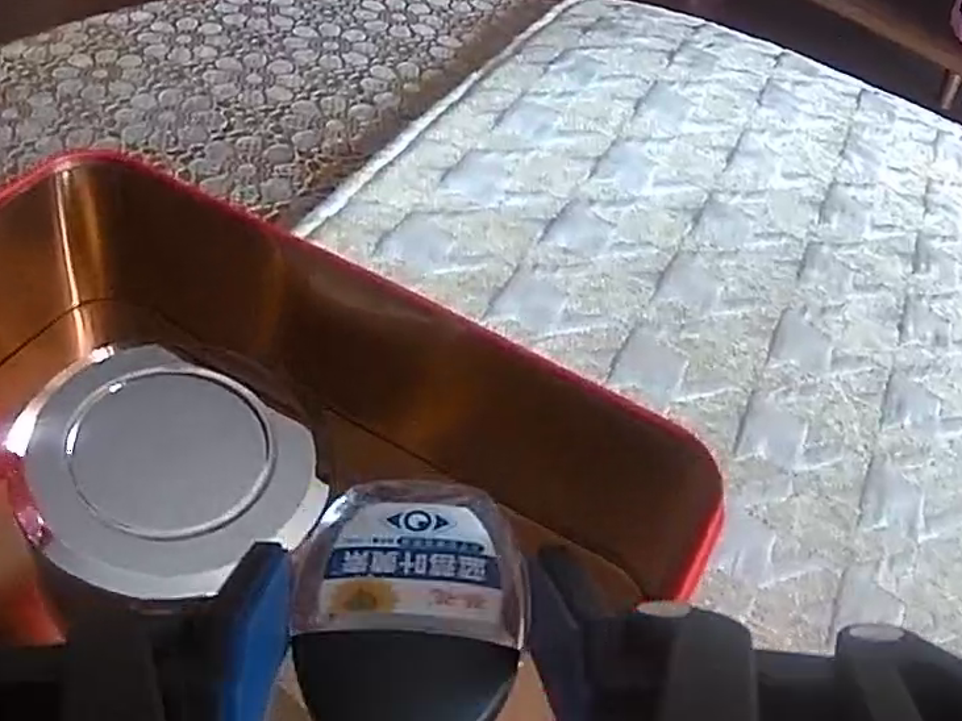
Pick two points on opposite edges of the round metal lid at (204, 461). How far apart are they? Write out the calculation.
Real size ≈ 6.5 cm
Opposite edges: (26, 505), (311, 435)
Size in pixels = sqrt((311 - 26)^2 + (505 - 435)^2) = 293 px
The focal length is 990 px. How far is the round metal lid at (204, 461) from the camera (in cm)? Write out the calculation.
Distance from the camera = focal length * real size / size in pixels = 990 * 6.5 / 293 = 22.0 cm
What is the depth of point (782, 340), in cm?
31.0
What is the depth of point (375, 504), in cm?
15.1
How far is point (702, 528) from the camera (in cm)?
18.2
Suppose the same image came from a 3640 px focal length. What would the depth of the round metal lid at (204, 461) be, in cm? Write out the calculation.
Distance from the camera = focal length * real size / size in pixels = 3640 * 6.5 / 293 = 80.8 cm
